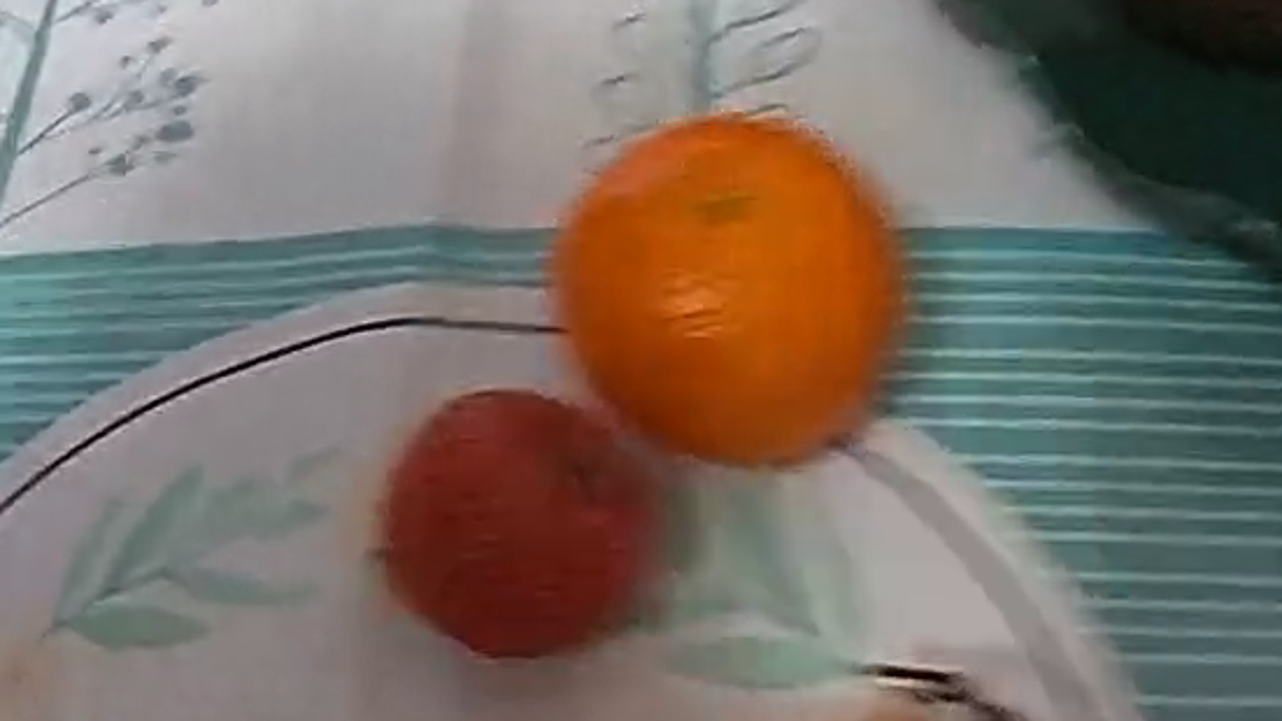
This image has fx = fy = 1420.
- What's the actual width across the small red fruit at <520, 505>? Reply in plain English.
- In reality, the small red fruit at <520, 505> is 3.4 centimeters wide.
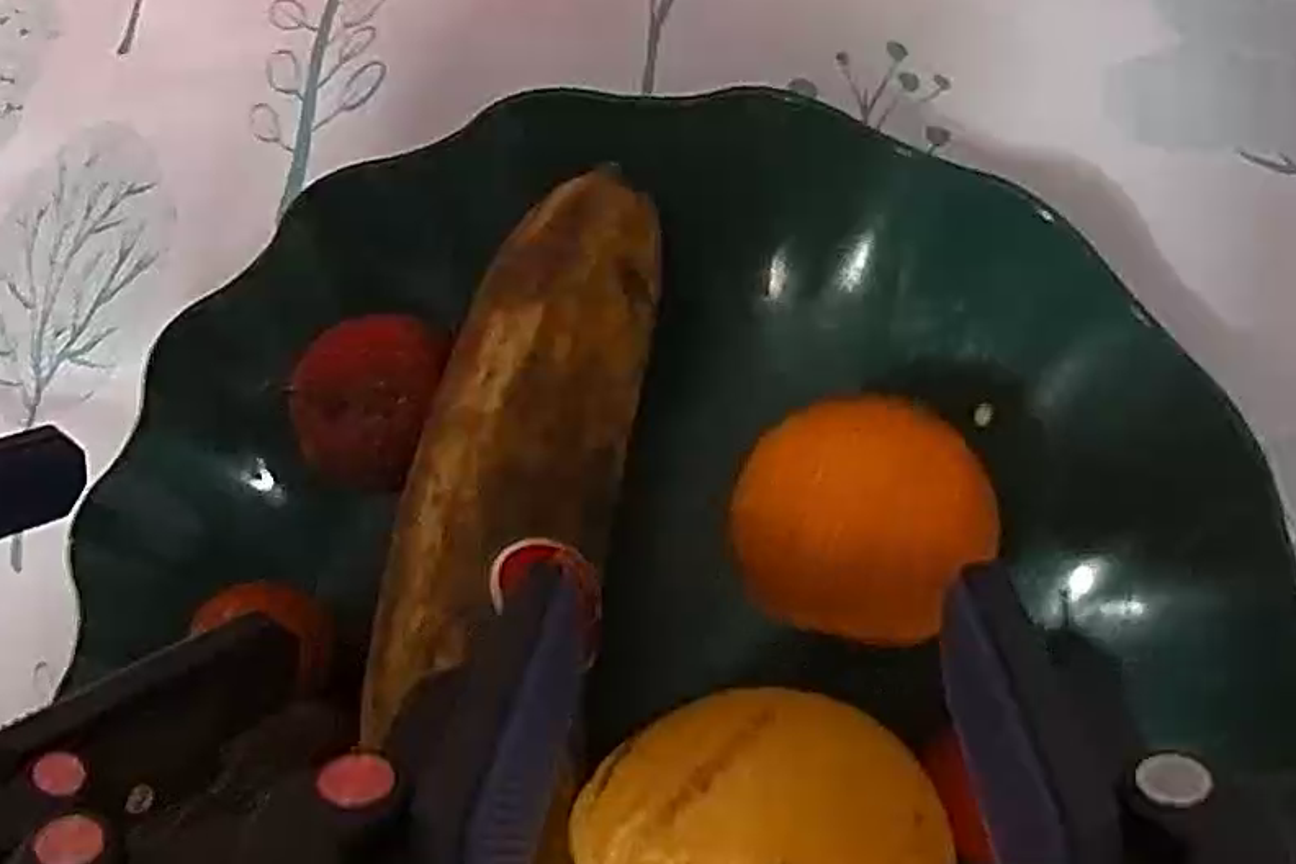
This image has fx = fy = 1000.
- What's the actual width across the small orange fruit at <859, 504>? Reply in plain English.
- In reality, the small orange fruit at <859, 504> is 3.8 centimeters wide.
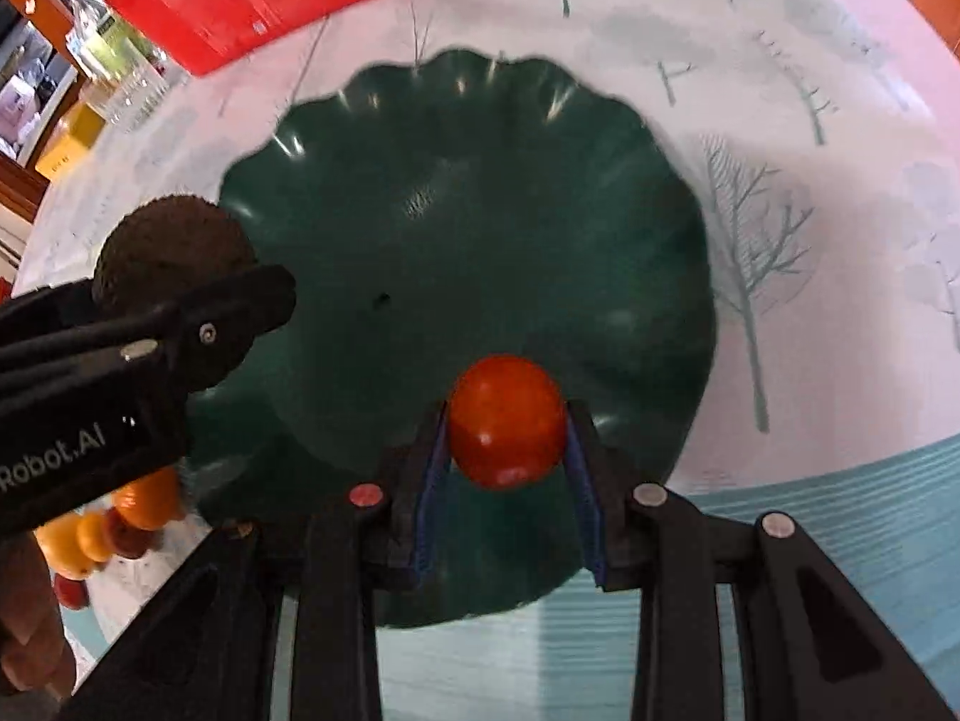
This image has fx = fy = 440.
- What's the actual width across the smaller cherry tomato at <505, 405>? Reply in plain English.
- In reality, the smaller cherry tomato at <505, 405> is 3.1 centimeters wide.
